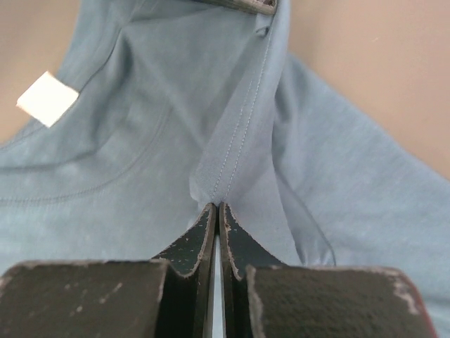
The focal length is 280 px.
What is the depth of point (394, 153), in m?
0.200
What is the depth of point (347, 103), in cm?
20.0
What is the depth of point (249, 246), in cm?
8.9
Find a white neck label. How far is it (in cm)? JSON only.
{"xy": [46, 98], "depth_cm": 18.1}
